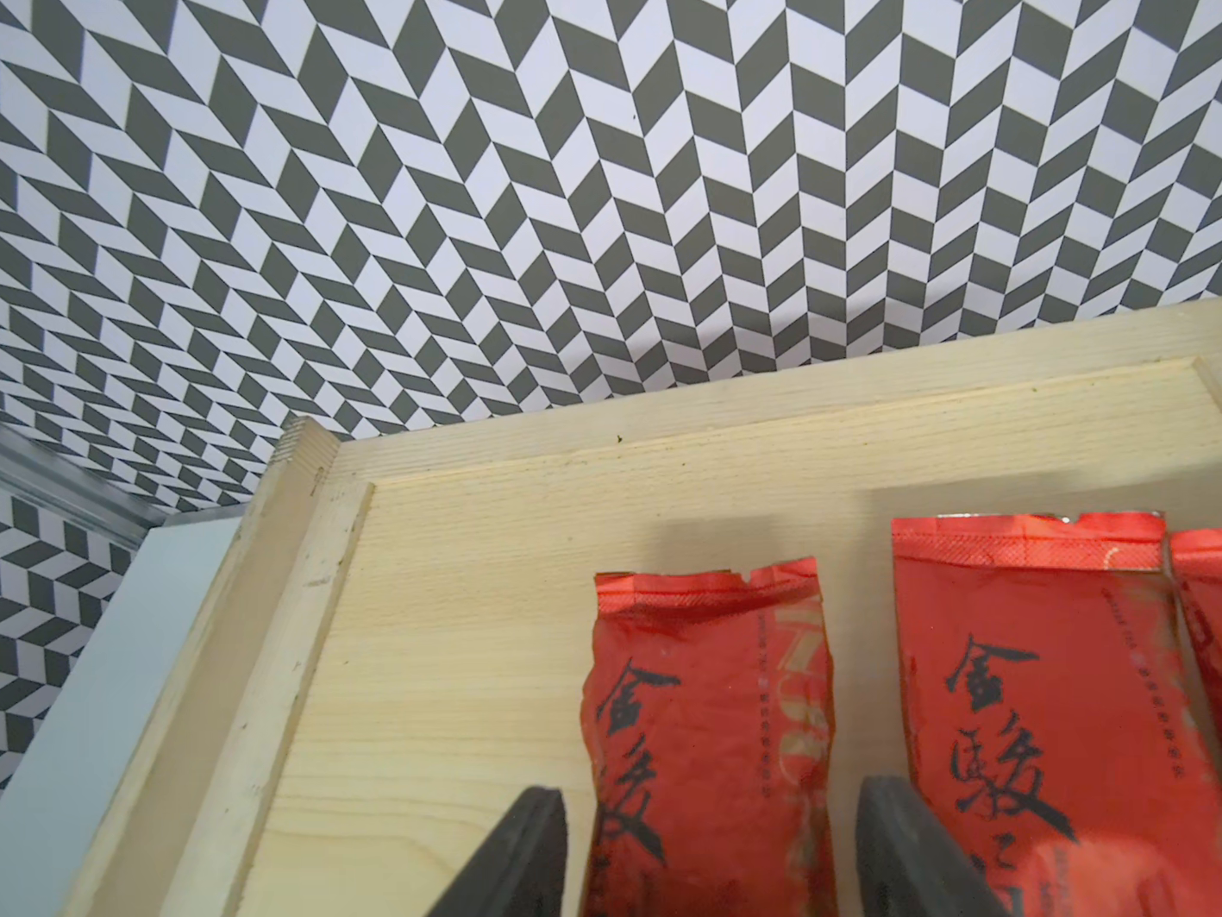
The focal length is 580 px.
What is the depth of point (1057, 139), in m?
0.295
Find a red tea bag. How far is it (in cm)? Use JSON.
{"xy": [710, 690], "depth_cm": 10.2}
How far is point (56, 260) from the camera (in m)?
0.345
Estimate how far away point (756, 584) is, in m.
0.121
